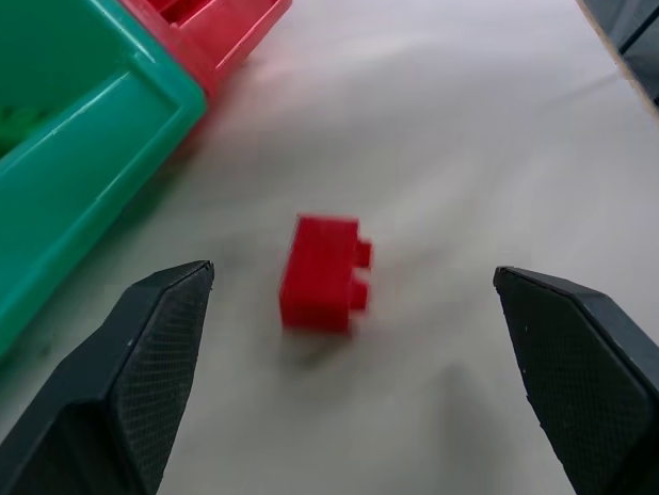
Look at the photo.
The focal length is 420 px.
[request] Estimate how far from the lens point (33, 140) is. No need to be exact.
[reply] 12 centimetres
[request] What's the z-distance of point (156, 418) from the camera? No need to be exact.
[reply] 7 centimetres
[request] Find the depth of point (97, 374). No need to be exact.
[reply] 6 centimetres
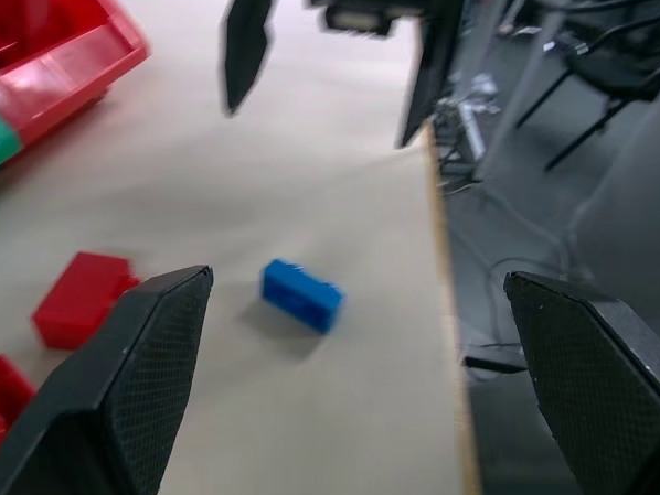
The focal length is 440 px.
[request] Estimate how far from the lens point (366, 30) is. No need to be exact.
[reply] 21 centimetres
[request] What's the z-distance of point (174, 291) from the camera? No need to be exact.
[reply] 8 centimetres
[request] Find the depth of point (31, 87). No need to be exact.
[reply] 21 centimetres
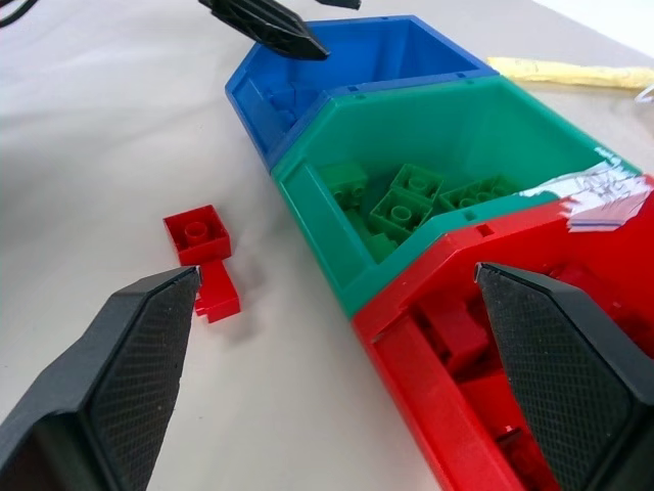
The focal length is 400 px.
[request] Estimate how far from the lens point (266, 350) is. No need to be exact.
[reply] 22 centimetres
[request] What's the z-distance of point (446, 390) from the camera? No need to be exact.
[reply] 16 centimetres
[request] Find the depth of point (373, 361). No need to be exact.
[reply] 19 centimetres
